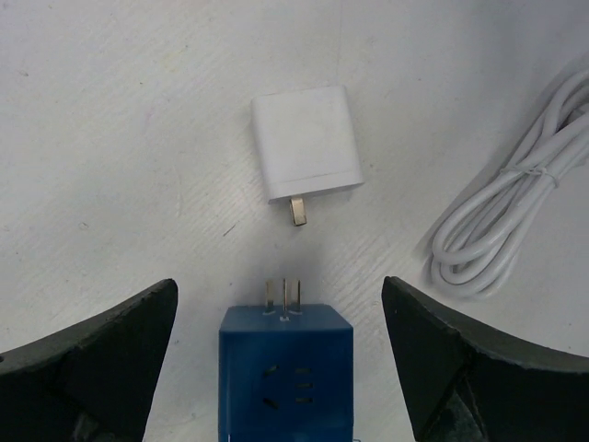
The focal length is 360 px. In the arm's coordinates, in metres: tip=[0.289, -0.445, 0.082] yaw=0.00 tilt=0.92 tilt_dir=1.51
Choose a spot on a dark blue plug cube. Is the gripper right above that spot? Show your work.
Dark blue plug cube: at (285, 370)
Going straight down, the gripper lands at: (275, 272)
Gap right in the picture ≈ 0.003 m
Gap up in the picture ≈ -0.038 m
Picture right, in the arm's axes = (cos(yaw), sin(yaw)) = (cos(0.00), sin(0.00)) = (1.000, 0.000)
Picture up, in the arm's axes = (-sin(yaw), cos(yaw)) = (0.000, 1.000)
Move = gap right × picture right + gap up × picture up = 0.003 × (1.000, 0.000) + (-0.038) × (0.000, 1.000) = (0.003, -0.038) m
Target = tip + move = (0.289, -0.445) + (0.003, -0.038) = (0.292, -0.483) m
Distance to move = √(0.003² + (-0.038)²) = 0.038 m
Lined up (within 0.02 m)? 0.038 ≥ 0.02, so no
